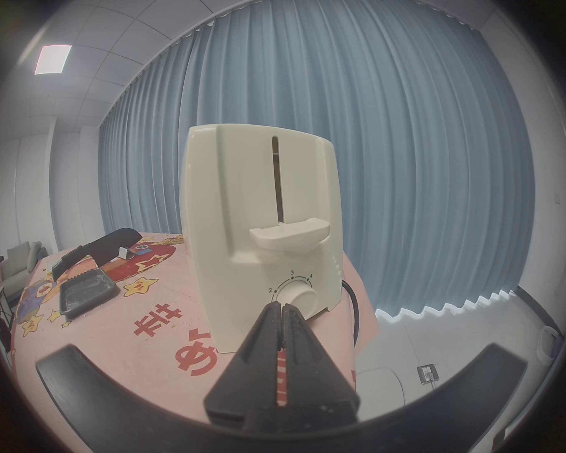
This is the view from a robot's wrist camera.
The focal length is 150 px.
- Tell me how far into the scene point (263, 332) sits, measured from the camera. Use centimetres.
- Approximately 6.2 centimetres.
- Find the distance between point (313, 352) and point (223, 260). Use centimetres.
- Around 6.6 centimetres.
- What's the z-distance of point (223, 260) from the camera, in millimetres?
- The camera is 85 millimetres from point (223, 260).
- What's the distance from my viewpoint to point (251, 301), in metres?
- 0.094 metres, roughly.
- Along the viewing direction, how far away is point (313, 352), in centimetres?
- About 5.2 centimetres from the camera.
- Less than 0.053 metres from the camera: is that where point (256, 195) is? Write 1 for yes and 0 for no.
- 0
